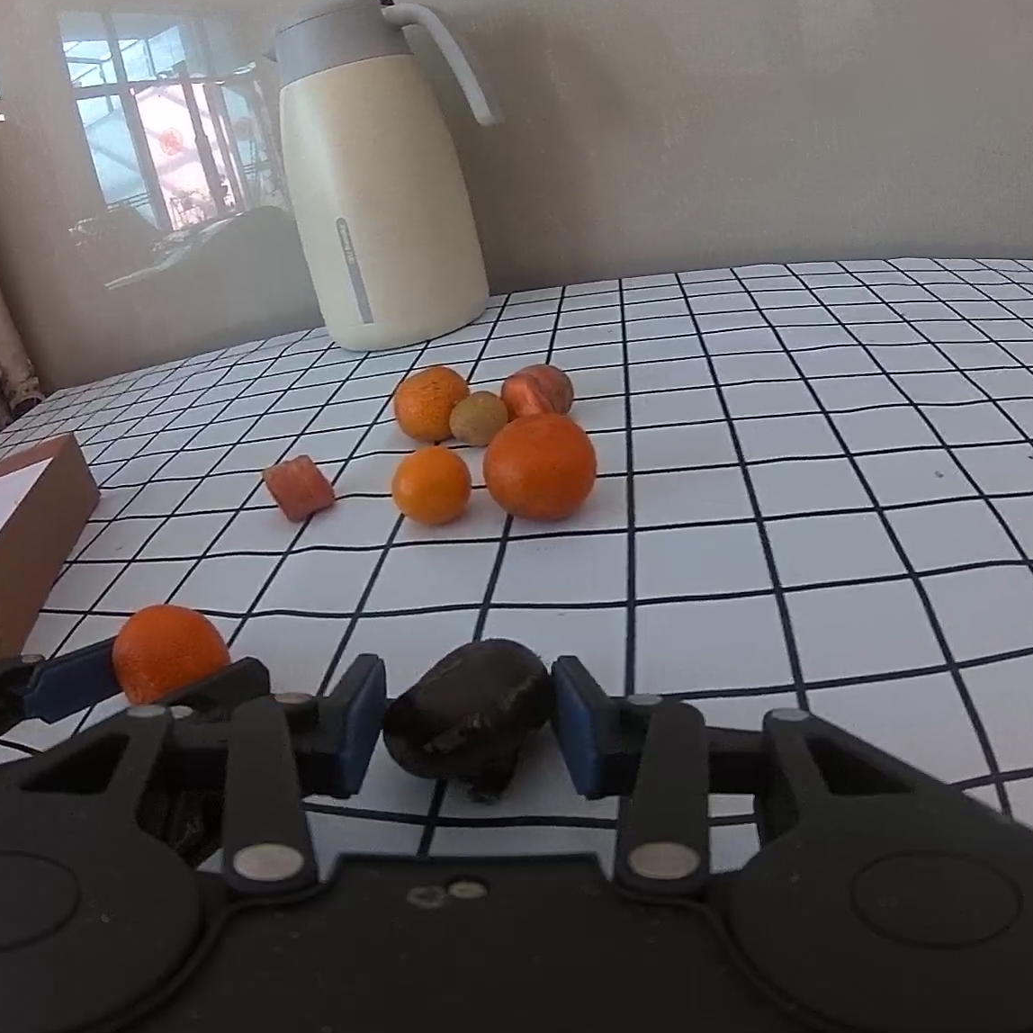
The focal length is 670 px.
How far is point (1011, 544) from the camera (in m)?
0.17
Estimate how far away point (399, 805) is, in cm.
15.7
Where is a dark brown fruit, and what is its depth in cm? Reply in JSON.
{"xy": [468, 715], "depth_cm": 12.2}
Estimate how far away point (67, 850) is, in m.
0.05
